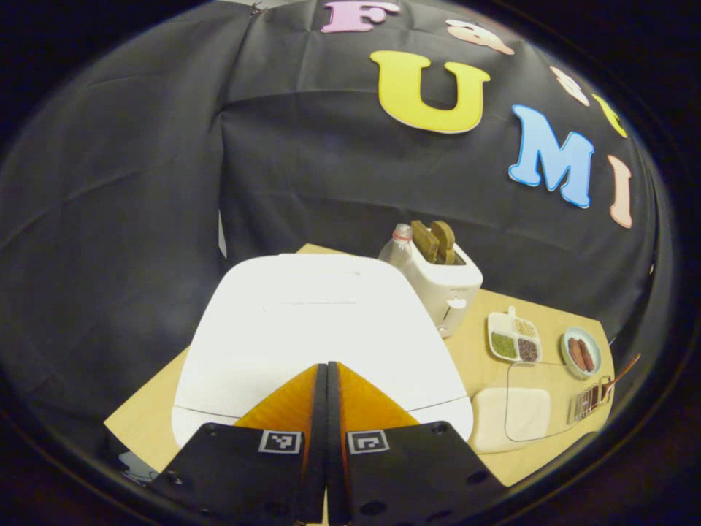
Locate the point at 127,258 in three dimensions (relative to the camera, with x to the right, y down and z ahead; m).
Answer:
(-0.617, -0.019, 0.425)

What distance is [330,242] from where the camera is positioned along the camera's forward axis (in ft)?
2.496

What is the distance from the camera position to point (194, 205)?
0.609 meters

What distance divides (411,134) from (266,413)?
2.306 feet

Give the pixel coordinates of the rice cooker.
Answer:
(312, 329)

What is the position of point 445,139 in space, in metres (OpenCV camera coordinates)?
(0.276, -0.389, 0.529)

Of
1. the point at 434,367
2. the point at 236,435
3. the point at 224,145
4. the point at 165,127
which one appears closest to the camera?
the point at 236,435

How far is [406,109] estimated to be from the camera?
506mm

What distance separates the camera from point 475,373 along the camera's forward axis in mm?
374

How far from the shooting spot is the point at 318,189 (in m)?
0.680

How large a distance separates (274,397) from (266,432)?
0.041 meters

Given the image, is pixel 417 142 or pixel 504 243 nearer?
pixel 417 142

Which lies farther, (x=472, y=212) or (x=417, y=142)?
(x=472, y=212)

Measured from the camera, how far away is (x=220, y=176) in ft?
2.318

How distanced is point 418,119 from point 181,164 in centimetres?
71.4

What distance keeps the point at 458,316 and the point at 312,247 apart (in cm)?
52.0

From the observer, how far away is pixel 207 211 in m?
0.663

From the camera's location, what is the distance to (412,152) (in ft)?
1.868
